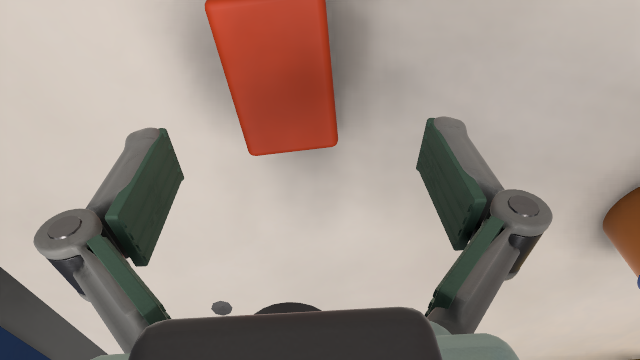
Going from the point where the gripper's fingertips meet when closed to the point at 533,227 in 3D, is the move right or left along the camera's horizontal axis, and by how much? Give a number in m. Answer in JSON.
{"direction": "right", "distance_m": 0.063}

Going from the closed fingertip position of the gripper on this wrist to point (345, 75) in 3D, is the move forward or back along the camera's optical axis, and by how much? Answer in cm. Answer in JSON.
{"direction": "forward", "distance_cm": 7.5}

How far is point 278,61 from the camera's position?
0.15 meters

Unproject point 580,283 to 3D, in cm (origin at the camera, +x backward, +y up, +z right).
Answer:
(-38.3, -11.5, 29.1)

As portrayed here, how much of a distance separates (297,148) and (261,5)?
2.83 inches

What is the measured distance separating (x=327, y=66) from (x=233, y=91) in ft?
0.15

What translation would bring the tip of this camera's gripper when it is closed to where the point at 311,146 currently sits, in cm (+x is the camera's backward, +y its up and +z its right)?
(-4.9, 0.5, 0.3)

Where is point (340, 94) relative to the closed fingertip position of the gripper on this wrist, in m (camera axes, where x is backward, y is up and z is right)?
(-0.083, 0.042, 0.021)

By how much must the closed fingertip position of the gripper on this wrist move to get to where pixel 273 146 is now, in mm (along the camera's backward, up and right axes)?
(-48, 5, -17)

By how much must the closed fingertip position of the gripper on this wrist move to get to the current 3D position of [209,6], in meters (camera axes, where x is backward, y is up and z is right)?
(-0.003, 0.057, -0.037)

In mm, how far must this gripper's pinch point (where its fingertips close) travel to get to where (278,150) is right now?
52

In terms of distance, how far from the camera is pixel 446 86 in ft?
0.72

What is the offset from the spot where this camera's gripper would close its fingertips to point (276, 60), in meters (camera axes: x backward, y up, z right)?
(-0.018, 0.041, -0.011)

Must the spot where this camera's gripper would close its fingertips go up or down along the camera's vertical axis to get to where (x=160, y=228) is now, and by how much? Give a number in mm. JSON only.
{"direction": "down", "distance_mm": 29}

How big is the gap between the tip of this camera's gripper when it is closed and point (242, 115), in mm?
50

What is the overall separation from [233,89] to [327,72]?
45mm

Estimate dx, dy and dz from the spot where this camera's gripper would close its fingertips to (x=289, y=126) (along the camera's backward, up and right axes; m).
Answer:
(-0.040, 0.015, -0.008)

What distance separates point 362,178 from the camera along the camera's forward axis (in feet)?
0.87

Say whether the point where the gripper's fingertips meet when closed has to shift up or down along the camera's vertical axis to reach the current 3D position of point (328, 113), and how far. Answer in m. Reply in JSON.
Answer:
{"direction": "up", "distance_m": 0.021}

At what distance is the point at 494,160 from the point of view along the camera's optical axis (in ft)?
0.85
